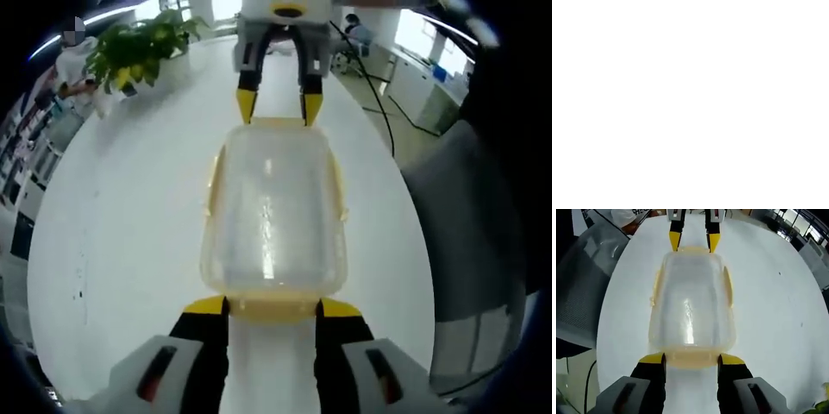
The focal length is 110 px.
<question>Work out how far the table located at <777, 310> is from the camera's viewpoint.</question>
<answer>~0.237 metres</answer>
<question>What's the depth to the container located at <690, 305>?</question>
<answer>~0.199 metres</answer>
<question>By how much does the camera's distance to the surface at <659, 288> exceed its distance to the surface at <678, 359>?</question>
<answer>~0.100 metres</answer>
